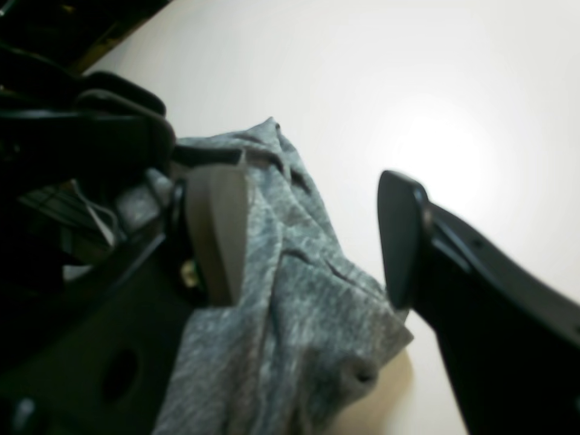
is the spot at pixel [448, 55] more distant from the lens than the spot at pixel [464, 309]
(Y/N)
Y.
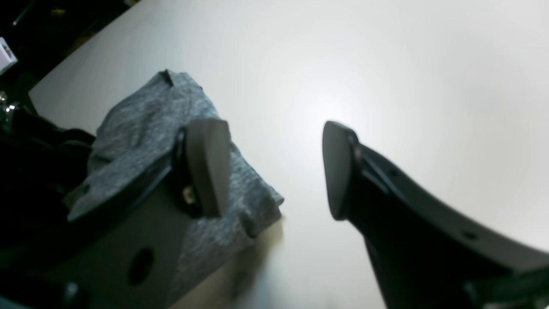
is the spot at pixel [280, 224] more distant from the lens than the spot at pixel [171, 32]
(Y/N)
N.
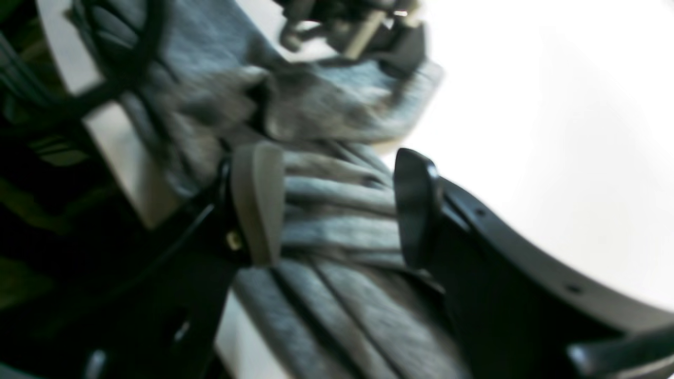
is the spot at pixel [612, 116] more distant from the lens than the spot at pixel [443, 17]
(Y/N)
N.
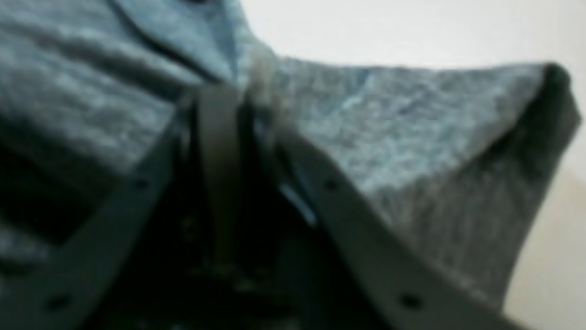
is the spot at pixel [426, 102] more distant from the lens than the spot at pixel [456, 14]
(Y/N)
N.
